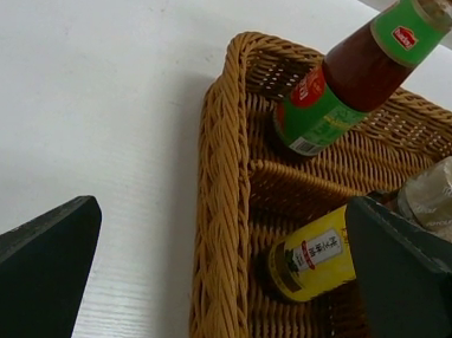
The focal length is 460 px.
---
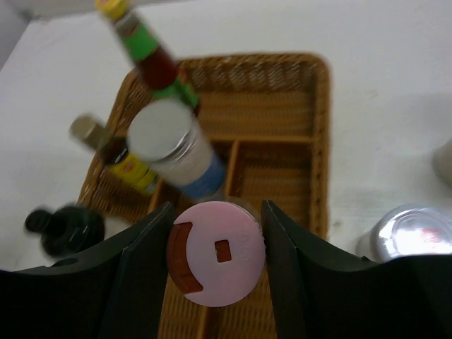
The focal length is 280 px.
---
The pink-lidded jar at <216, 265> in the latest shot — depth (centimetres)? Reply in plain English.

The range from the camera to the pink-lidded jar at <216, 265> in the latest shot is 11.6 cm.

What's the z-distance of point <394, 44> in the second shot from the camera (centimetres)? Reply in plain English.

As far as I can tell, point <394, 44> in the second shot is 39.7 cm from the camera.

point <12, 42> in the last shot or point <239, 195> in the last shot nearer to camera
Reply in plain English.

Between point <12, 42> in the last shot and point <239, 195> in the last shot, the one that comes first in depth is point <239, 195> in the last shot.

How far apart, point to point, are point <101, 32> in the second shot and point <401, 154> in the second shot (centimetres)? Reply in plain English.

The segment joining point <101, 32> in the second shot and point <401, 154> in the second shot has a length of 60.9 cm.

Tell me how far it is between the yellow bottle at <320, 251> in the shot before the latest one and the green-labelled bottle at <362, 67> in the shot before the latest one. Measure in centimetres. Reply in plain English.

The vector from the yellow bottle at <320, 251> in the shot before the latest one to the green-labelled bottle at <362, 67> in the shot before the latest one has a length of 12.2 cm.

